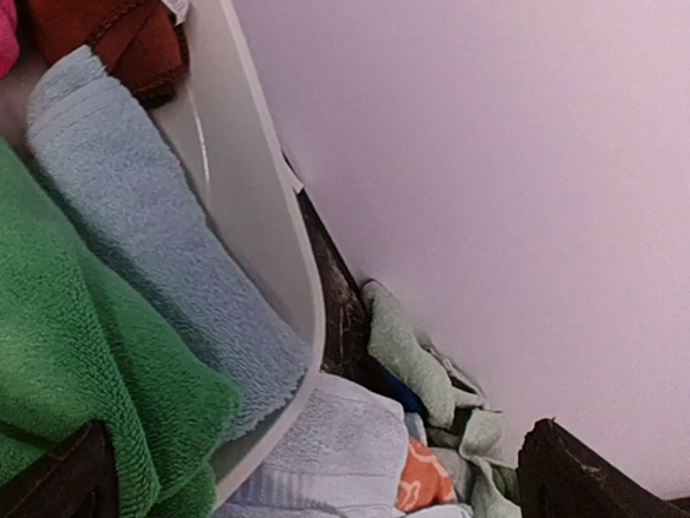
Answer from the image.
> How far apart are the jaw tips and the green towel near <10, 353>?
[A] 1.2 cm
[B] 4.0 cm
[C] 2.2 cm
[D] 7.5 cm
D
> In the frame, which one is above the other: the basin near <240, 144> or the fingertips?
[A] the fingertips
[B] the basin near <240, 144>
B
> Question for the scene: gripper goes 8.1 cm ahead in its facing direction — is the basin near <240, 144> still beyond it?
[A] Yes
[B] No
A
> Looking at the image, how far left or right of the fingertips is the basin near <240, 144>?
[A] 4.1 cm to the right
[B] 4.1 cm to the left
B
